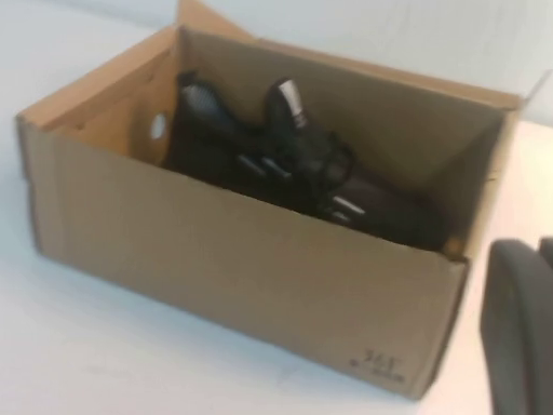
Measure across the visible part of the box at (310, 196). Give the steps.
True size ≈ 30.8 cm
Opposite edges: (31, 106), (476, 250)
Size in pixels = √((476 − 31)² + (250 − 106)²) = 468 px
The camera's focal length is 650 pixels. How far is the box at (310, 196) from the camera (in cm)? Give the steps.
Distance = focal length × true size / size in pixels = 650 × 30.8 / 468 = 42.8 cm
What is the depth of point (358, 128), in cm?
57.7
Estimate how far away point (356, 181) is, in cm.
51.8
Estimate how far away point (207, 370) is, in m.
0.432
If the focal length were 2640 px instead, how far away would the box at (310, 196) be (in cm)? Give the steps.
Distance = focal length × true size / size in pixels = 2640 × 30.8 / 468 = 173.7 cm
